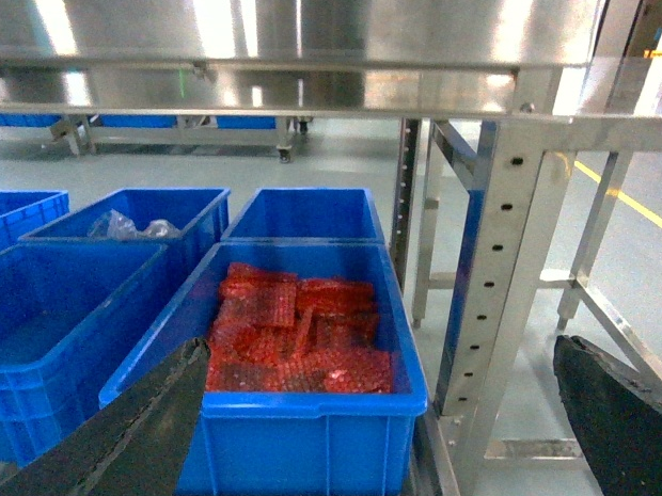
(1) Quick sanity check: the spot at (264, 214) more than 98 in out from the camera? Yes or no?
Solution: no
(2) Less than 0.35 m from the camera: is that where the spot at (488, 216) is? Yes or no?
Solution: no
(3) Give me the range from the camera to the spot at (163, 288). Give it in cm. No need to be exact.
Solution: Maybe 86 cm.
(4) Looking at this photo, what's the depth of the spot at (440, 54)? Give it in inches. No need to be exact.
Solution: 10 in from the camera.
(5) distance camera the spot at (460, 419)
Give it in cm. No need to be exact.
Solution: Approximately 61 cm.
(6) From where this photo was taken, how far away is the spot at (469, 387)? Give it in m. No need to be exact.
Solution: The depth is 0.58 m.
